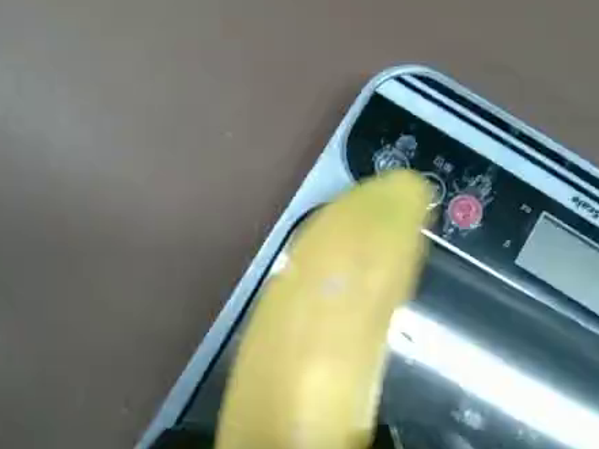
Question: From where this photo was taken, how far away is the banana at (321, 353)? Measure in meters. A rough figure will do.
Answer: 0.13

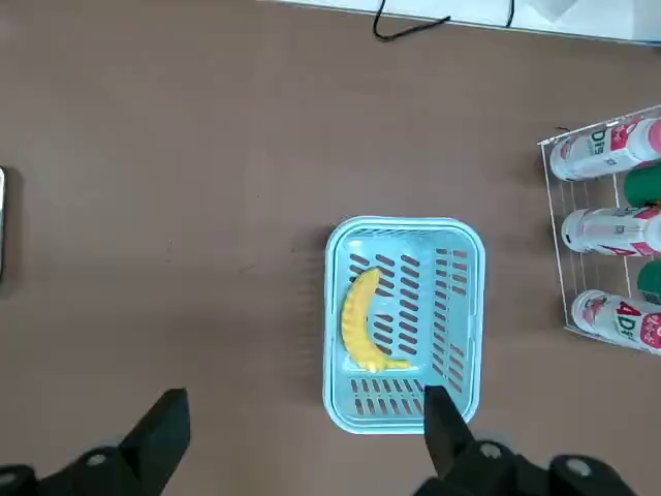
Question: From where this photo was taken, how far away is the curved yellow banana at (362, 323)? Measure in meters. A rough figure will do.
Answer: 0.63

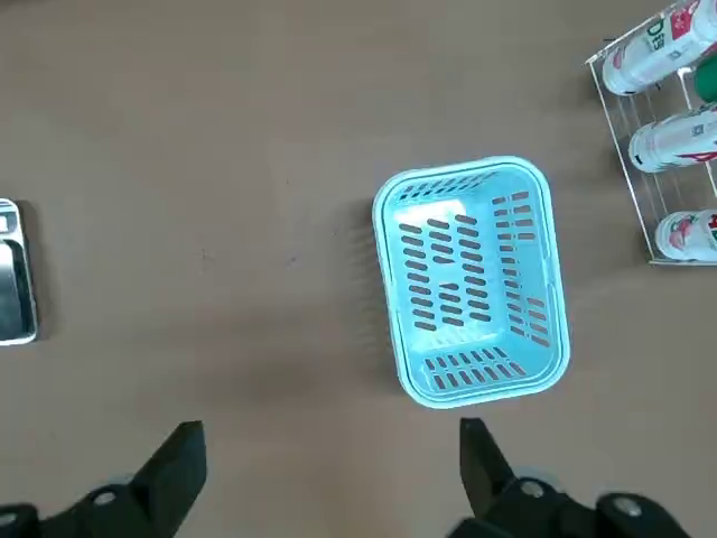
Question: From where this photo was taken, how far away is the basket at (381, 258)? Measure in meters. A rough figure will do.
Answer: 0.49

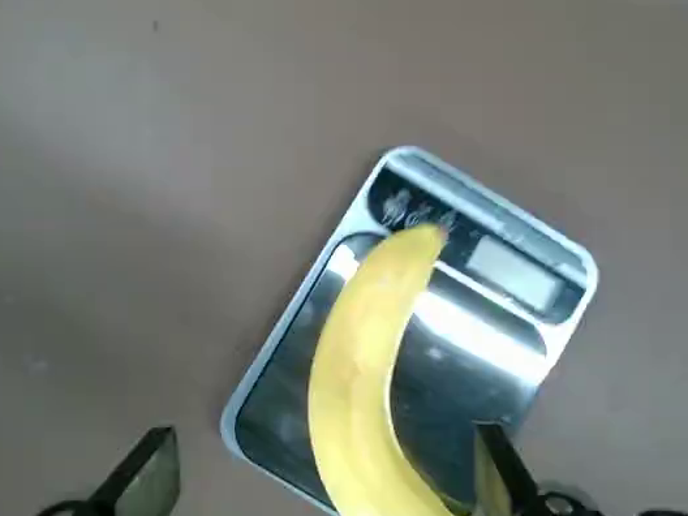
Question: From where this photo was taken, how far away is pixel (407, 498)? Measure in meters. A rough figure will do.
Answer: 0.25

